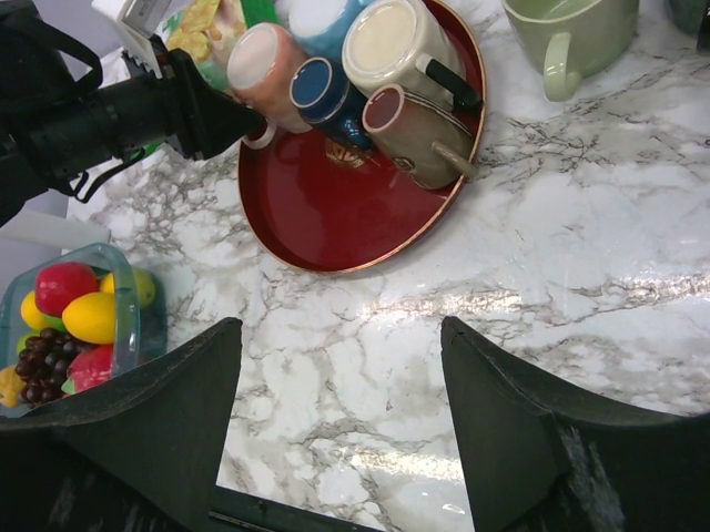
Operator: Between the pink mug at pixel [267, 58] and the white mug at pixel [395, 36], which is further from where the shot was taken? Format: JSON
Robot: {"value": "pink mug"}
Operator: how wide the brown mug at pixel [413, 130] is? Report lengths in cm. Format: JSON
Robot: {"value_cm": 5.8}
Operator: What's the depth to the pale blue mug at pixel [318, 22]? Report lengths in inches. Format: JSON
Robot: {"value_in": 15.5}
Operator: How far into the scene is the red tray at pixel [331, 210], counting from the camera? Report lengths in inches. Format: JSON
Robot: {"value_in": 18.4}
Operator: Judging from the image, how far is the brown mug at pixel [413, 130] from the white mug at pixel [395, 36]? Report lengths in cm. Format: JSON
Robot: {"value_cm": 8.6}
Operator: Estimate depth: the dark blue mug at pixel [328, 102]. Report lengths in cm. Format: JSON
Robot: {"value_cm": 39.6}
